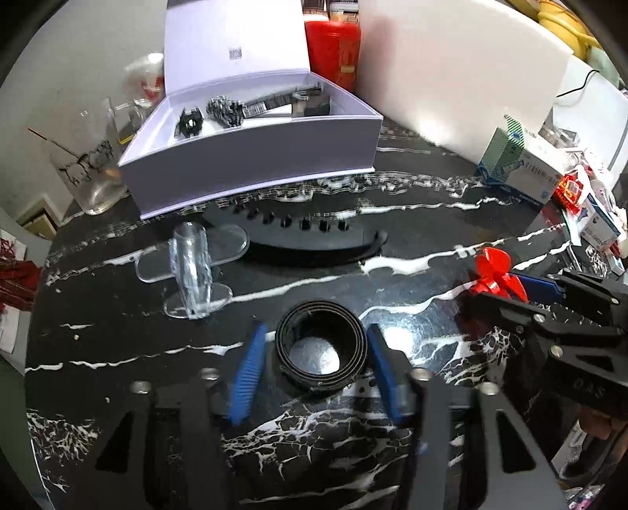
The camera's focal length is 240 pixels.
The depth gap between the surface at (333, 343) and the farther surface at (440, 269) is 31 mm.
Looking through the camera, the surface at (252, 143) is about 162 mm away.
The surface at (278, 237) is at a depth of 146 mm.
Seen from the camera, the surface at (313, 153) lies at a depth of 186 mm.
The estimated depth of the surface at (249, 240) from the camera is 143 mm.
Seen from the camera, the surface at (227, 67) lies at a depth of 250 mm.
